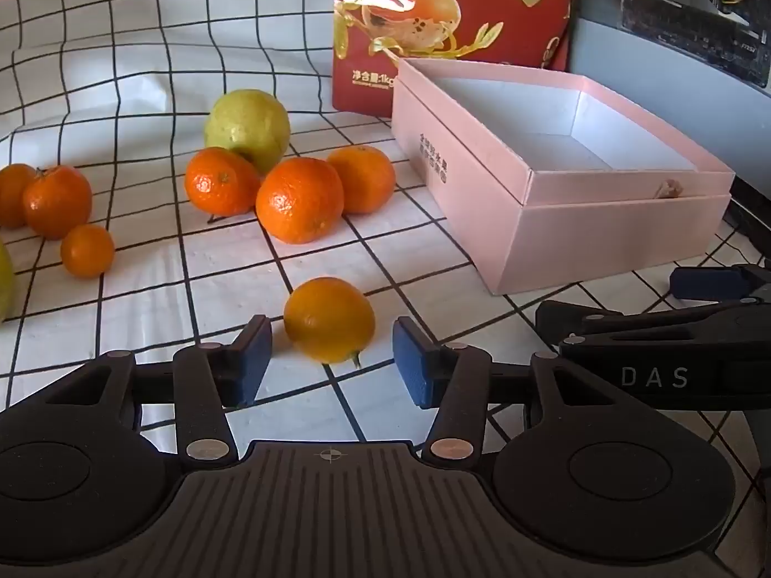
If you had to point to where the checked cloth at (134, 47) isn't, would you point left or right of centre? Right.
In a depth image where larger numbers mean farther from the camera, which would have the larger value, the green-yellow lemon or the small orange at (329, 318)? The green-yellow lemon.
